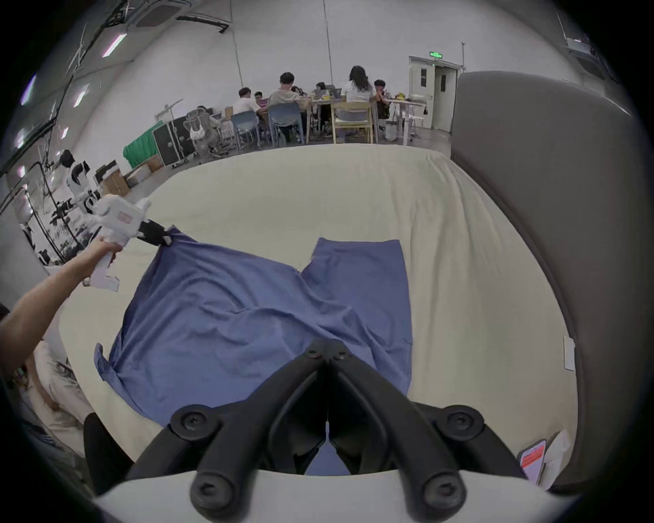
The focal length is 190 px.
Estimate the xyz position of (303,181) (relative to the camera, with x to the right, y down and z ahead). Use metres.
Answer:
(-0.084, -0.285, 0.646)

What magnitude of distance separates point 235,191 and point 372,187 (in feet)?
1.660

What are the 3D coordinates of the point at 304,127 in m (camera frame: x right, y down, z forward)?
(-0.381, -2.227, 2.717)

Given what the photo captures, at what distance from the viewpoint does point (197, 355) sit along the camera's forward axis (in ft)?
0.830

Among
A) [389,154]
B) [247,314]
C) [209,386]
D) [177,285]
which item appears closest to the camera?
[209,386]

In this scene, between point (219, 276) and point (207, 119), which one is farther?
point (207, 119)

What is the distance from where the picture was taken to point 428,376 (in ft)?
0.718

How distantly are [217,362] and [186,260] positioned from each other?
0.920 ft

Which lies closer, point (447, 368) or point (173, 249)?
point (447, 368)

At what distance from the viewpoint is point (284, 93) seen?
6.347ft

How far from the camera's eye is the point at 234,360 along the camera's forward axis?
24.9cm

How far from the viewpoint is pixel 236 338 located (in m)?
0.274

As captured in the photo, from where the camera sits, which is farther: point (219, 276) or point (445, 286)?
point (219, 276)

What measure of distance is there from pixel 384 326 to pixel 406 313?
0.045 meters

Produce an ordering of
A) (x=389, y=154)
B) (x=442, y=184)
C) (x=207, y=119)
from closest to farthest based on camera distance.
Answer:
(x=442, y=184)
(x=389, y=154)
(x=207, y=119)

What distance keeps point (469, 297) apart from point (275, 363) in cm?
34.6

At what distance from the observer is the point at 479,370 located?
205mm

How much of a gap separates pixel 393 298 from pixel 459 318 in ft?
0.407

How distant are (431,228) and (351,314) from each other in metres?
0.301

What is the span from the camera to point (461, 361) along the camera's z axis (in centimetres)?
22.3

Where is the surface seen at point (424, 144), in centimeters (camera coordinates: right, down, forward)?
(183.7, -220.4, 292.5)

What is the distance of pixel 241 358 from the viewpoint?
250 mm

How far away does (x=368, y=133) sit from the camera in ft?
7.655
